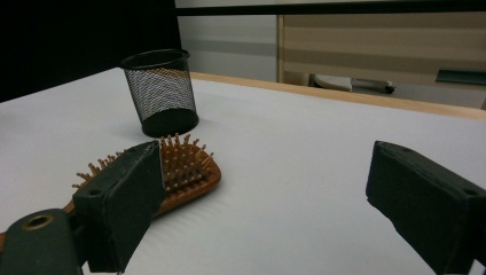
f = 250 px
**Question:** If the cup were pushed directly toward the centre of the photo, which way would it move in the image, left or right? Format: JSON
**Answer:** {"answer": "right"}

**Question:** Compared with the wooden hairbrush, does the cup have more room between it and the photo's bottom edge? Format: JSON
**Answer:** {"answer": "yes"}

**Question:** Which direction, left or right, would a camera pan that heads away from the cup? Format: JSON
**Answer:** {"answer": "right"}

